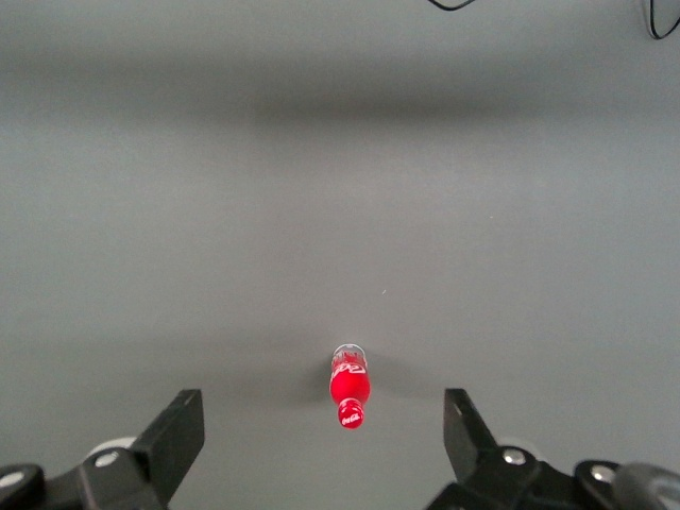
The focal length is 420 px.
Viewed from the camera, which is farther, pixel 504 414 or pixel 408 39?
pixel 504 414

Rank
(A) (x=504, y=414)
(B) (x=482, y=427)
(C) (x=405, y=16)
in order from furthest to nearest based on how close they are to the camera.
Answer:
(A) (x=504, y=414)
(C) (x=405, y=16)
(B) (x=482, y=427)

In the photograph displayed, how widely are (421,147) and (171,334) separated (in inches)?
18.20

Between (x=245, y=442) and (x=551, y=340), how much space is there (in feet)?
1.608

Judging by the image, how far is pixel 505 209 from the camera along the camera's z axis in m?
0.617

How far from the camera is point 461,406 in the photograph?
0.125 metres

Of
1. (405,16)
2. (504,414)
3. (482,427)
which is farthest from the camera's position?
(504,414)

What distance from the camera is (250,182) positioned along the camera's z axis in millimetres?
615

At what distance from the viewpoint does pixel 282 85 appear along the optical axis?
603 mm

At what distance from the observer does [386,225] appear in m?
0.622

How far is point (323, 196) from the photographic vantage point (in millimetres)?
618

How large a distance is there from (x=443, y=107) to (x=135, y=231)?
0.482m

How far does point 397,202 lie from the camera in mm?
618

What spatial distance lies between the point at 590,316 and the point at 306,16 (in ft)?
1.960

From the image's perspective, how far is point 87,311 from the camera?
0.632m

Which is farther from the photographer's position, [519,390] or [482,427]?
[519,390]

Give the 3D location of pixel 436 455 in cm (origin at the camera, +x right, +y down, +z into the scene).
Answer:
(14.2, 32.2, 67.0)

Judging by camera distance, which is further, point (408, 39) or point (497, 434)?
point (497, 434)

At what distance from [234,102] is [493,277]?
1.493 feet

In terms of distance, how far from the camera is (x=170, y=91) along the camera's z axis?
0.603 metres

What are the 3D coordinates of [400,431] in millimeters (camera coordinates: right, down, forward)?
(82, 277, 649)

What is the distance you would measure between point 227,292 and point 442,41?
18.70 inches

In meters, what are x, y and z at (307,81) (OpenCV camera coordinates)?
(-0.056, -0.244, 0.603)
